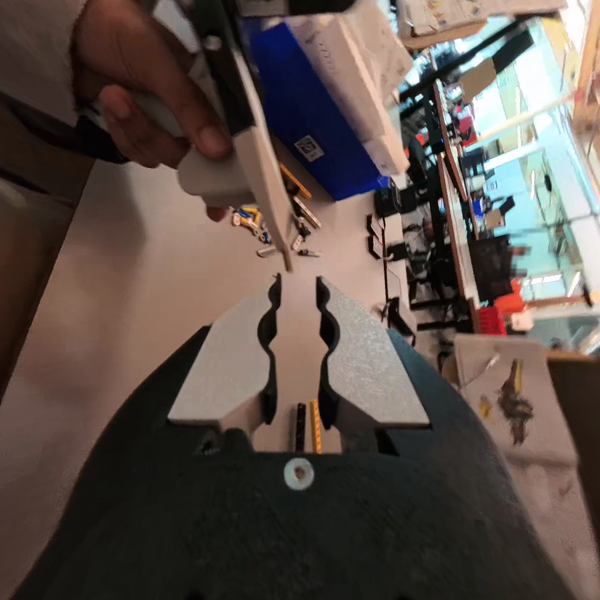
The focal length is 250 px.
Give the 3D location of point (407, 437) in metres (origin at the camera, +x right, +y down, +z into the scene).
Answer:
(0.026, 0.033, 0.060)

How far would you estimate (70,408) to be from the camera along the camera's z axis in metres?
0.167

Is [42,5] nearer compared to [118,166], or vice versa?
[42,5]

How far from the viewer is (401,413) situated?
6.5 cm

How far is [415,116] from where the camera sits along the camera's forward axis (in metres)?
2.864

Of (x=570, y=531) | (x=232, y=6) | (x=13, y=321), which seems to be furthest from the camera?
(x=570, y=531)

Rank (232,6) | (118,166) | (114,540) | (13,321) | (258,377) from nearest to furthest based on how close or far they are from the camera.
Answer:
1. (114,540)
2. (258,377)
3. (232,6)
4. (13,321)
5. (118,166)

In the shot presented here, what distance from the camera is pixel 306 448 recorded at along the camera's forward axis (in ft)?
1.065

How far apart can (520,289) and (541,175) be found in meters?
3.427

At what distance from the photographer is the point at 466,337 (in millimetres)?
439

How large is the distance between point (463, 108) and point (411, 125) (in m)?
2.310

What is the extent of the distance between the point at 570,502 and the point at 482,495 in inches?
19.64

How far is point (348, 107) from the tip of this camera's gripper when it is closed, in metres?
0.313

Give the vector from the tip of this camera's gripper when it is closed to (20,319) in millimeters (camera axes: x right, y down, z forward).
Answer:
(-205, 29, 32)

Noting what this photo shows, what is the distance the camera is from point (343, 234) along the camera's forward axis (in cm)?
51.4

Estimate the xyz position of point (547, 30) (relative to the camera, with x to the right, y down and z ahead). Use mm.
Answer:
(4620, -5022, 4696)

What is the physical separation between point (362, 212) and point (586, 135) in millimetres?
7239

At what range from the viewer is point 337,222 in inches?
19.73

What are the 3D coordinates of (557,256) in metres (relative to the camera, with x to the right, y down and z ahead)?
(5.075, -0.865, 4.958)

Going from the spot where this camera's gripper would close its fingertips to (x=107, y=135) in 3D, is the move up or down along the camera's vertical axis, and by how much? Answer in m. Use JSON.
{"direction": "up", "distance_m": 0.097}

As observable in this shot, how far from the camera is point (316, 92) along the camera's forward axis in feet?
1.051

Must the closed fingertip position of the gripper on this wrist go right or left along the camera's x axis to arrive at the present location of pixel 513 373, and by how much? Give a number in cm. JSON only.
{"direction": "right", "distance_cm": 34.1}

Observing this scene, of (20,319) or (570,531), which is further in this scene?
(570,531)

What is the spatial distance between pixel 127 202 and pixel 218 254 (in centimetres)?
9.1

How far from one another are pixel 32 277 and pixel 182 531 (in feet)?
0.822

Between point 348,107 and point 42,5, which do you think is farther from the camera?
point 348,107

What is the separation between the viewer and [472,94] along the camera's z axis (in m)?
2.069
